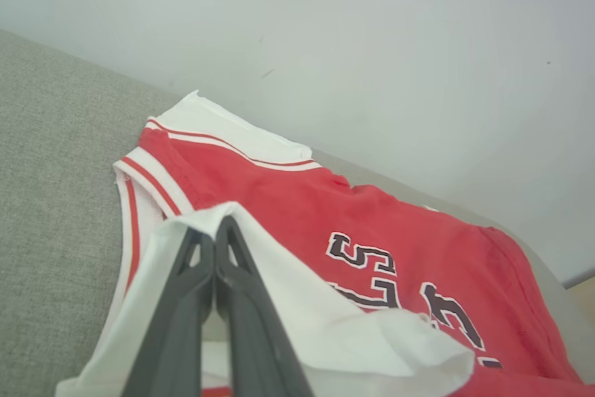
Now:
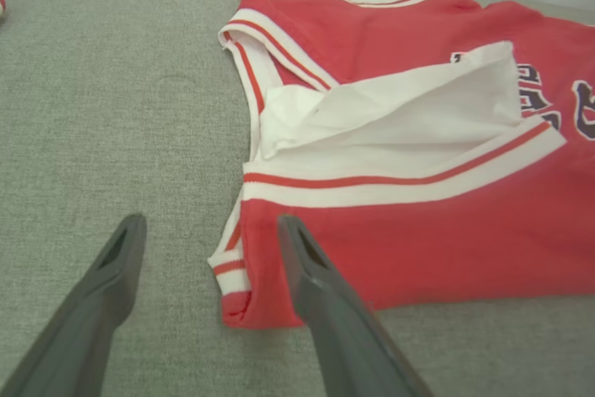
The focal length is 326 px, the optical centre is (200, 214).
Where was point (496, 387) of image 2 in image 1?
out of view
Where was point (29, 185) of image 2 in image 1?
out of view
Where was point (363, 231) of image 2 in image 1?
out of view
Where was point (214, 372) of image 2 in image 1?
out of view
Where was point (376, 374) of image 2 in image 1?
on the gripper
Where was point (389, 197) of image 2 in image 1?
out of view
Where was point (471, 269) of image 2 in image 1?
out of view
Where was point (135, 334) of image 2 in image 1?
out of view
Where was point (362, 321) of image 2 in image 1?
on the gripper
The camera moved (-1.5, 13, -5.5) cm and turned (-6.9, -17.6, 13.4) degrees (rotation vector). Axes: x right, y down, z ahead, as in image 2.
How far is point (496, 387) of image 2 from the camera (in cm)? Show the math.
In image 1: out of view, so can't triangulate
Estimated depth ≈ 11.3 cm
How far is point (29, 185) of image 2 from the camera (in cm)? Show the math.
In image 1: out of view, so can't triangulate
Estimated depth ≈ 14.2 cm
